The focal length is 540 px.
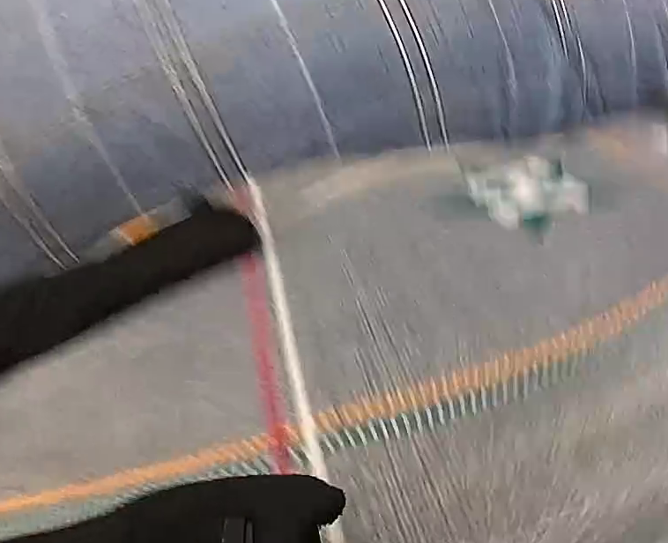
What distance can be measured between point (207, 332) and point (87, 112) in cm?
22.3

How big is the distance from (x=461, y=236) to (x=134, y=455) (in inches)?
7.43

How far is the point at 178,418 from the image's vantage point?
21.1 centimetres

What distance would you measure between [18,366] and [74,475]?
0.349 feet

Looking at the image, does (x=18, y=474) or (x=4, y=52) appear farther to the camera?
(x=4, y=52)

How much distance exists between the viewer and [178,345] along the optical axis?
25.1 centimetres

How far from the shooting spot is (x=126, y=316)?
11.16 inches

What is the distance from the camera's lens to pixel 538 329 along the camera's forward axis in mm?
209

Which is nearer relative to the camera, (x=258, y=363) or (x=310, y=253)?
(x=258, y=363)

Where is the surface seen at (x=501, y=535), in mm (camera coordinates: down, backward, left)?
(76, -143, -53)

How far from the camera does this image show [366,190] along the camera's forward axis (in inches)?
13.38

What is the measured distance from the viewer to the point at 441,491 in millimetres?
160

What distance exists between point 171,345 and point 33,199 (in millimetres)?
225

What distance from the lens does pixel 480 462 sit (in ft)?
0.543

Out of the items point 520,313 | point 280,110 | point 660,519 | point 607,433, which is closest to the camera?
point 660,519

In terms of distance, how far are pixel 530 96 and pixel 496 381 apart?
304 mm

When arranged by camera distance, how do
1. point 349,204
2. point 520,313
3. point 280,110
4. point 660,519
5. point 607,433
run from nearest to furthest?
point 660,519, point 607,433, point 520,313, point 349,204, point 280,110

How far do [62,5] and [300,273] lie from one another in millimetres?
282

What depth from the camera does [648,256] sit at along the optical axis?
9.03 inches

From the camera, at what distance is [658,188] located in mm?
282

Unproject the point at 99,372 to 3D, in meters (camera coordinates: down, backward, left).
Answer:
(0.047, -0.247, 0.116)

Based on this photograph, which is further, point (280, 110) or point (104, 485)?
point (280, 110)

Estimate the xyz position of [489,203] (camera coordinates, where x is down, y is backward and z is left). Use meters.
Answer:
(-0.041, -0.299, -0.088)
